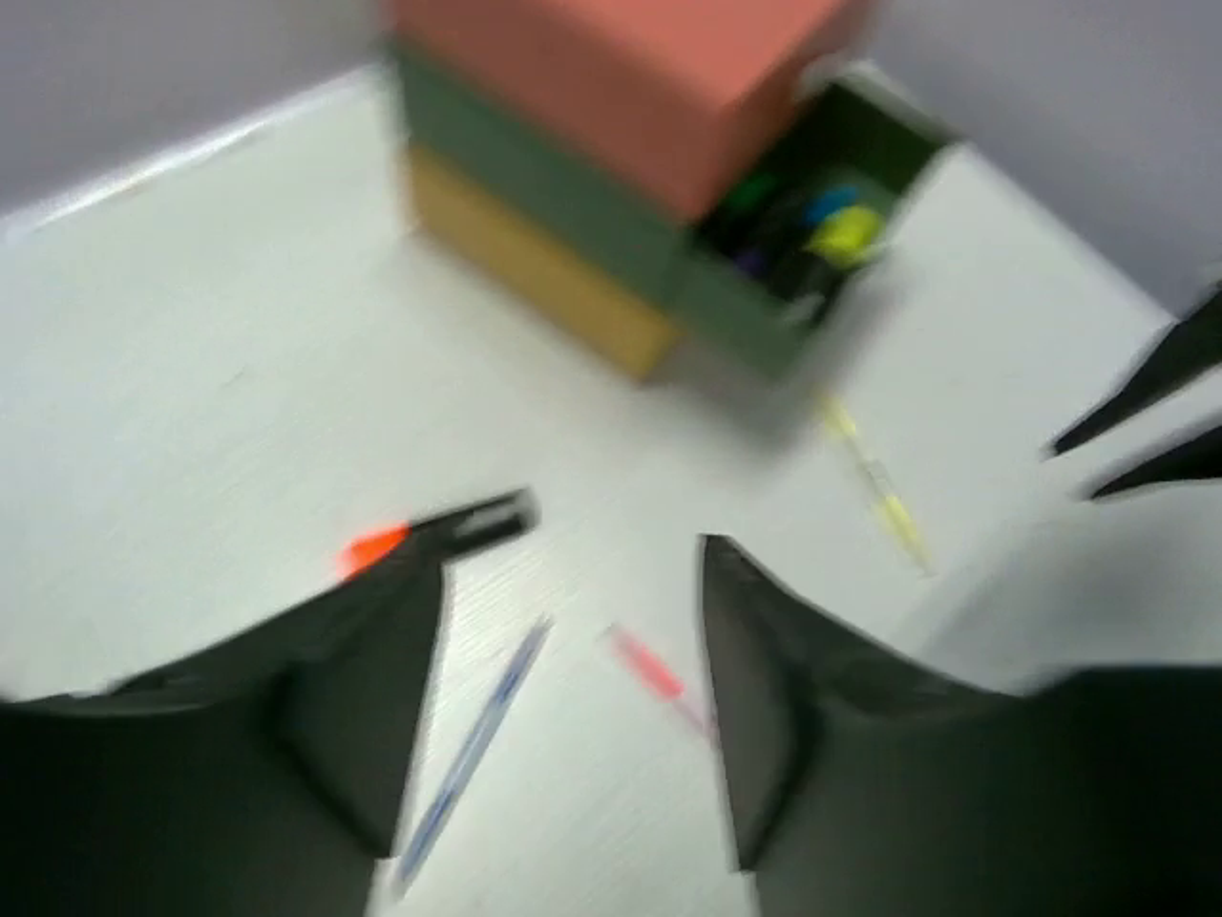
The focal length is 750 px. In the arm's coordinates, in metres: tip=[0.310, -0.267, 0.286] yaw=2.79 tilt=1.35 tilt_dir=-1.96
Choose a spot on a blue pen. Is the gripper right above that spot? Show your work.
Blue pen: pixel (493, 711)
Going straight down, the gripper lands at: (509, 730)
Error right in the image: about -0.009 m
Error up in the image: about 0.010 m
Image right, in the arm's axes = (cos(yaw), sin(yaw)) = (cos(2.79), sin(2.79)) = (-0.939, 0.344)
Image up, in the arm's axes = (-sin(yaw), cos(yaw)) = (-0.344, -0.939)
Move = error right * image right + error up * image up = -0.009 * (-0.939, 0.344) + 0.010 * (-0.344, -0.939) = (0.005, -0.012) m
New position = tip + move = (0.310, -0.267) + (0.005, -0.012) = (0.315, -0.279) m
Length of the move = sqrt(0.005^2 + (-0.012)^2) = 0.013 m
Lined up (within 0.02 m)? 0.013 < 0.02, so yes
